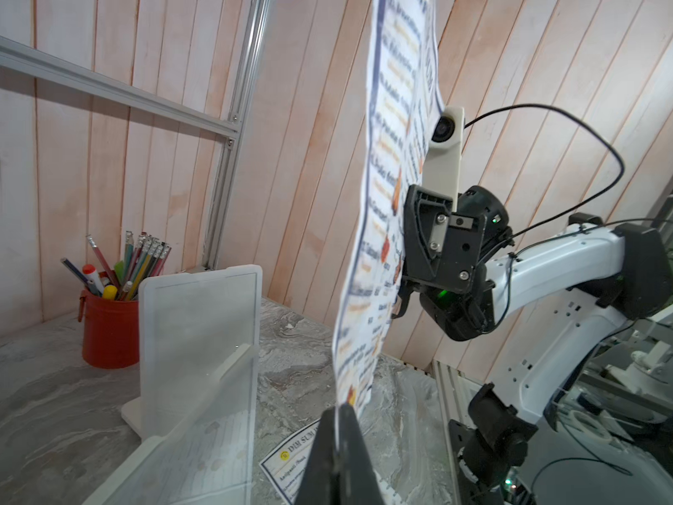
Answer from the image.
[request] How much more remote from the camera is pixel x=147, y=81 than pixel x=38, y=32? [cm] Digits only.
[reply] 15.3
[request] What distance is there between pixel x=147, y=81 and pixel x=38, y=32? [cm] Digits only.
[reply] 16.1
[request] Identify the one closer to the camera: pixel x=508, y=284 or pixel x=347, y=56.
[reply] pixel x=508, y=284
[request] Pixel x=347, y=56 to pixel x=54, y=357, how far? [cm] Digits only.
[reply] 80.5
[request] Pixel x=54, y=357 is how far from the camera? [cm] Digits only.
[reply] 42.2
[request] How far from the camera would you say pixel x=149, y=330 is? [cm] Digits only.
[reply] 30.3
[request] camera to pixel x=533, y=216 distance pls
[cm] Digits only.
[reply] 67.2
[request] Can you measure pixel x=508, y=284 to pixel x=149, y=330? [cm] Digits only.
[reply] 40.3
